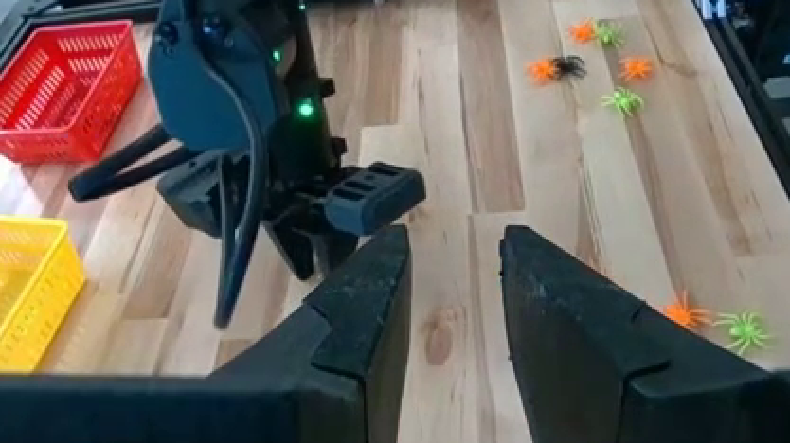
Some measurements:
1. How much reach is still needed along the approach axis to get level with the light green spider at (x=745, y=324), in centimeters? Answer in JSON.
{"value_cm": 22.3}
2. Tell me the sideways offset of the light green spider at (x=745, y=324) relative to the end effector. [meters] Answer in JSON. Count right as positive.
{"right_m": 0.200}
